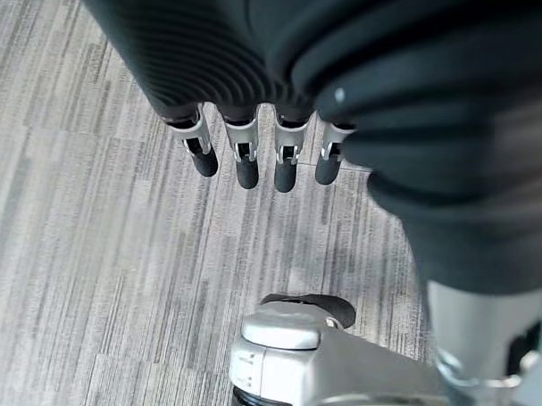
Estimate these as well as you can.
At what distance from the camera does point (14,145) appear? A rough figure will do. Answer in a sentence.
The estimated depth of point (14,145) from the camera is 63 centimeters.
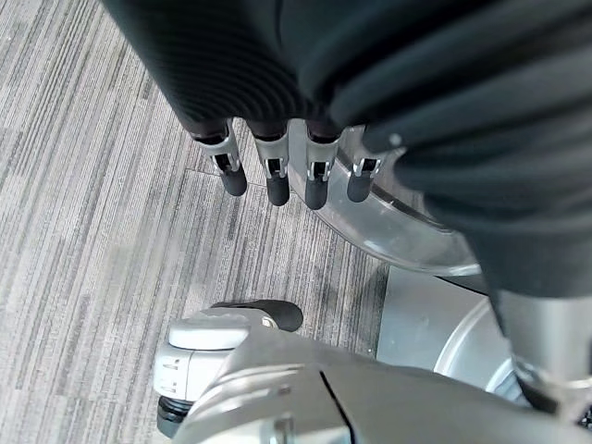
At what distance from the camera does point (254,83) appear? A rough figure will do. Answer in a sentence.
The estimated depth of point (254,83) from the camera is 8 centimeters.
